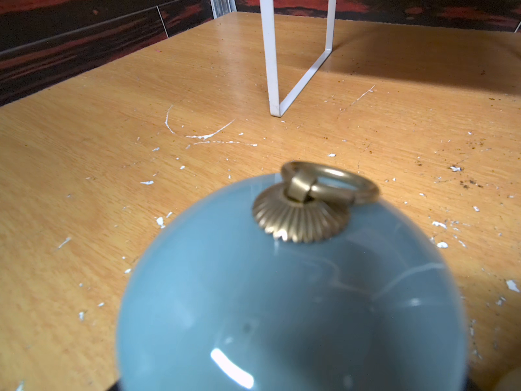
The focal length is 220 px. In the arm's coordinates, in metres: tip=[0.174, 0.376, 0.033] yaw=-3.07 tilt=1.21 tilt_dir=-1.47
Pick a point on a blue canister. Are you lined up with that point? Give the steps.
Blue canister: at (199, 330)
Spot straight below the gripper: (289, 335)
Offset right in the picture ≈ -0.032 m
Offset up in the picture ≈ -0.008 m (as if seen from straight overhead; perspective puts the point's pixel above the landing spot)
Picture right, in the arm's axes = (cos(yaw), sin(yaw)) = (cos(-3.07), sin(-3.07)) = (-0.997, -0.072)
Picture up, in the arm's axes = (-sin(yaw), cos(yaw)) = (0.072, -0.997)
Move = offset right × picture right + offset up × picture up = -0.032 × (-0.997, -0.072) + (-0.008) × (0.072, -0.997) = (0.031, 0.010) m
Target = tip + move = (0.174, 0.376) + (0.031, 0.010) = (0.205, 0.386) m
Distance to move = √(0.031² + 0.010²) = 0.033 m
Lined up (within 0.02 m)? 0.033 ≥ 0.02, so no
